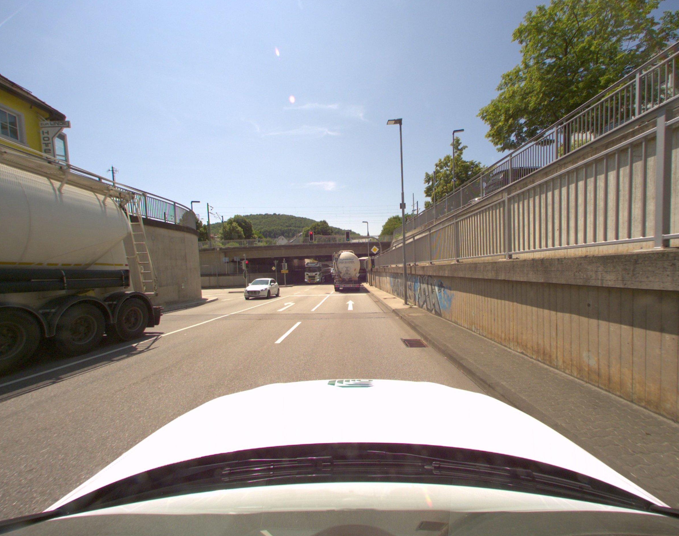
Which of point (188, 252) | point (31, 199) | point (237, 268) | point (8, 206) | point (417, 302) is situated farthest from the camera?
point (237, 268)

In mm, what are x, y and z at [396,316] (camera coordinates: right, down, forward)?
(2114, 1766, 10112)

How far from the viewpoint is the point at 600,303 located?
304cm

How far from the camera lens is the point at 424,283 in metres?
10.3

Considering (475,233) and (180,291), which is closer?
(475,233)

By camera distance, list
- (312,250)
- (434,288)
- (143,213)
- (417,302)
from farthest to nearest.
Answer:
(312,250)
(417,302)
(434,288)
(143,213)

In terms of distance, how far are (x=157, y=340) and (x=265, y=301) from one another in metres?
10.6

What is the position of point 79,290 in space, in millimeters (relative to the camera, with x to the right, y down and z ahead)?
(-5444, 469, 5977)

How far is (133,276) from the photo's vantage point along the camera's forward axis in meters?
7.26

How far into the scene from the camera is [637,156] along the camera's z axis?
2.69 meters

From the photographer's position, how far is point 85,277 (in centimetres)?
596

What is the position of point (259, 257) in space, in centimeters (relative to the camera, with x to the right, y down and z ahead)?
(-1341, -163, 4713)

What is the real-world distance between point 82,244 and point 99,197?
1.46 meters

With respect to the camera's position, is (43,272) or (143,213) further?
(143,213)

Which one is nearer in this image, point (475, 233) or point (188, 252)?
point (475, 233)

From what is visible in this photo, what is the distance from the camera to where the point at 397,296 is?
657 inches

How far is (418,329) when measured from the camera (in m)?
7.21

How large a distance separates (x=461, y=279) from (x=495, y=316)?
5.34 ft

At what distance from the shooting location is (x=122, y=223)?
6981mm

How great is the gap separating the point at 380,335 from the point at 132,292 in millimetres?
6659

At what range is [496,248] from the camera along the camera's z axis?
5.36 meters

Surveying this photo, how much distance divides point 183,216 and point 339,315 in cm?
1284

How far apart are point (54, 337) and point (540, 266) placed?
8.44 meters
